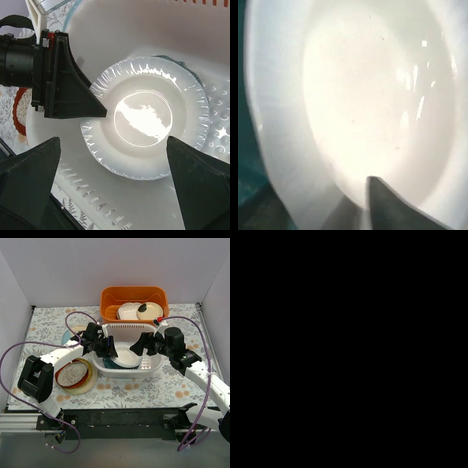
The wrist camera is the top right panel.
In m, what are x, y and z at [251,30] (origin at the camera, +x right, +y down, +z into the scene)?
(-0.032, -0.027, 0.107)

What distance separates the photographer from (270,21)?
11.4cm

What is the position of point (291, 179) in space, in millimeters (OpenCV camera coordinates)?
(-23, 24, 122)

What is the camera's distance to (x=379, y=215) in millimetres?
106

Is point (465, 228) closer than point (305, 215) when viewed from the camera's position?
No

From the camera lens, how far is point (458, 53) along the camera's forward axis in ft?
0.705

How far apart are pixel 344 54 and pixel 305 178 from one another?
0.075 m

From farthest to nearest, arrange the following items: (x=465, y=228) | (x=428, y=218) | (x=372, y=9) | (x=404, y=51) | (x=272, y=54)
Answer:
(x=465, y=228), (x=404, y=51), (x=372, y=9), (x=272, y=54), (x=428, y=218)

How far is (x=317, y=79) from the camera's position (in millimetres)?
163

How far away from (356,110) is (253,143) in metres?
0.061

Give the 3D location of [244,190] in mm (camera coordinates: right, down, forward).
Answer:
(-63, 44, 188)

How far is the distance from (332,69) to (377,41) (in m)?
0.035

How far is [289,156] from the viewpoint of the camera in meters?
0.121

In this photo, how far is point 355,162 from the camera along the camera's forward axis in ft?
0.605

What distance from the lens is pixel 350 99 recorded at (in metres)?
0.181

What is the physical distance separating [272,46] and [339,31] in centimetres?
6.4

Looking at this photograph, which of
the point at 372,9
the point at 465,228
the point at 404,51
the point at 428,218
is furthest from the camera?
the point at 465,228

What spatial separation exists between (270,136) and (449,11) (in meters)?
0.137

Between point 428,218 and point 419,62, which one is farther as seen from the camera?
point 419,62

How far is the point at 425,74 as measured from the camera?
0.709ft

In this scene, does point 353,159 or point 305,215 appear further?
point 353,159

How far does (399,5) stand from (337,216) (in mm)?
116

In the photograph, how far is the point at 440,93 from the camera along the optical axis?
22.2cm
